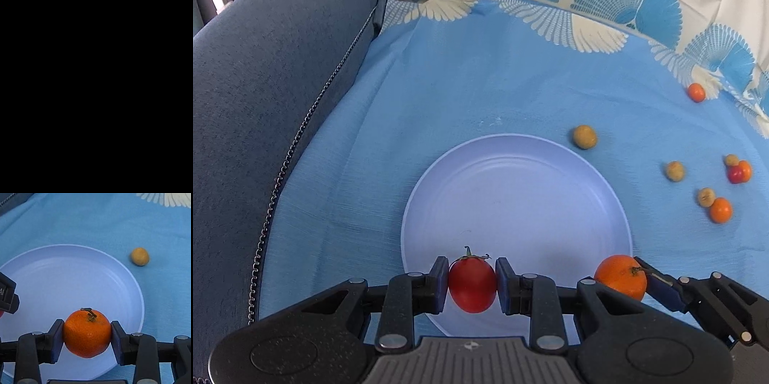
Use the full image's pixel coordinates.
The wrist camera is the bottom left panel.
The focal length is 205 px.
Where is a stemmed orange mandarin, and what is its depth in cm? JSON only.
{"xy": [87, 333], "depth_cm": 11.8}
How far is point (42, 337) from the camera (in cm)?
10.0
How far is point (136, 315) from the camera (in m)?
0.217
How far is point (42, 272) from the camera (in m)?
0.275
